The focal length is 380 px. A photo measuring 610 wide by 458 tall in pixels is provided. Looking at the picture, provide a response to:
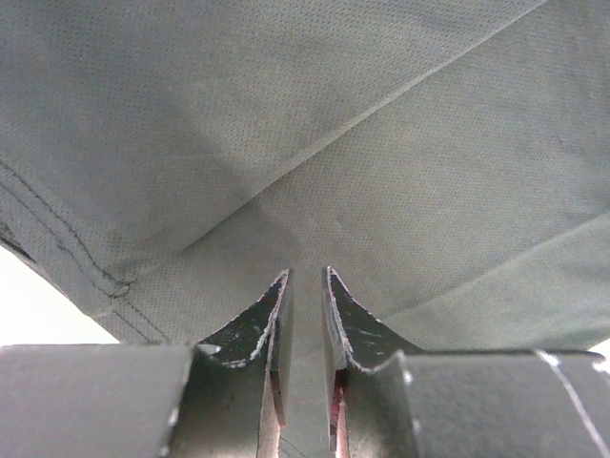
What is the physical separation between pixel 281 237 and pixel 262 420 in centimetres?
10.5

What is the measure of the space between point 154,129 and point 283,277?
0.070m

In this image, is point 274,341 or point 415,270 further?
point 415,270

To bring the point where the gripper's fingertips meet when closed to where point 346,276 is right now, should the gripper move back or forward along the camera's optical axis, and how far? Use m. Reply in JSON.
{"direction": "forward", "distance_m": 0.028}

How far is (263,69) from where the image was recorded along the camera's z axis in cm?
13.0

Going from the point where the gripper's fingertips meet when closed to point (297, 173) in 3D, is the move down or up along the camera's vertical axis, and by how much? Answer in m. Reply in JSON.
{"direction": "up", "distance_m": 0.042}

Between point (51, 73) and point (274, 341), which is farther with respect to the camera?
point (51, 73)

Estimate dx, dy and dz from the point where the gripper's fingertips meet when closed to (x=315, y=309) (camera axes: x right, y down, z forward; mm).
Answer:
(4, 20, 34)

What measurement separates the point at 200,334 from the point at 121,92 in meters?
0.111

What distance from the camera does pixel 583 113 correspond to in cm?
15.9

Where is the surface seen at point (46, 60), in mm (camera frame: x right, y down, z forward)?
(-85, -54, 118)

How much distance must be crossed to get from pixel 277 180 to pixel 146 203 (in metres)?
0.052

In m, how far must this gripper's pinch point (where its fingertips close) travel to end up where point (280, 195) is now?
0.035

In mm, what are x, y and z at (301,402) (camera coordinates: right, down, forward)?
(-5, 98, 213)

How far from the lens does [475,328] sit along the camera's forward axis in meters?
0.209

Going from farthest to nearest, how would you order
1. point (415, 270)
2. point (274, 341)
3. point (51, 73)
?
point (415, 270) > point (51, 73) > point (274, 341)

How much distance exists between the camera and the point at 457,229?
0.176 metres

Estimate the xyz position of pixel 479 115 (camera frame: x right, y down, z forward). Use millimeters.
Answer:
(69, -47, 152)

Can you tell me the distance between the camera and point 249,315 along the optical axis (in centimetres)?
9.7

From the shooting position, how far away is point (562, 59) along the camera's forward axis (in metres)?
0.147

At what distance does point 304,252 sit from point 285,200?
2.7 centimetres

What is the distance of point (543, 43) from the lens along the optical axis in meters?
0.143

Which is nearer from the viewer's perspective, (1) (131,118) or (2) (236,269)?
(1) (131,118)

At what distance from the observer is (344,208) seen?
16.1 centimetres

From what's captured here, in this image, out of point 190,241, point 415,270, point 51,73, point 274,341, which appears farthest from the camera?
point 415,270

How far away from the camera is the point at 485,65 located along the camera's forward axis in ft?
0.468

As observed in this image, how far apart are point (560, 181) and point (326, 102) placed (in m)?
0.119
